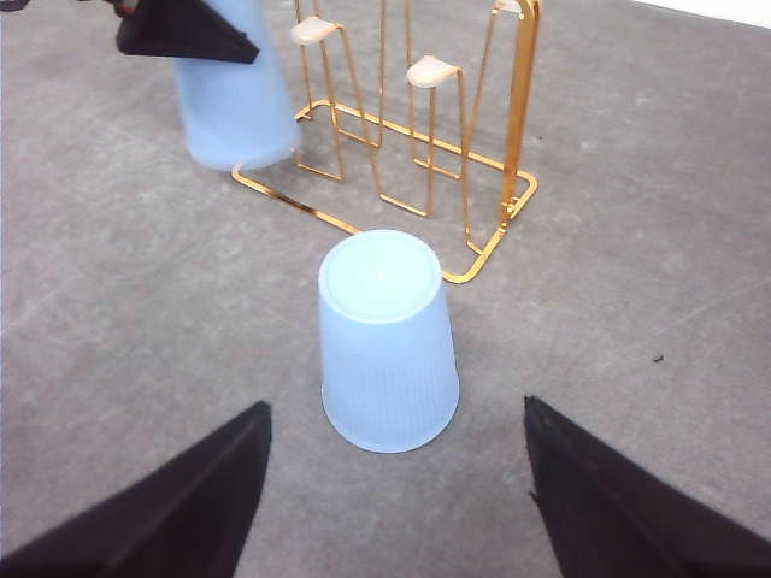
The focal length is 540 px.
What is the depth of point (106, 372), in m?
0.347
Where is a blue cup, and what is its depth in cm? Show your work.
Pixel: (389, 388)
Opposite edges: (321, 343), (451, 339)
Size in pixels = √((451 − 321)² + (343 − 339)²) = 130 px
Physical size ≈ 6.5 cm
Distance from the camera = focal length × physical size / size in pixels = 540 × 6.5 / 130 = 27.0 cm
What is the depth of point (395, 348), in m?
0.245
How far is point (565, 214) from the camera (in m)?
0.416
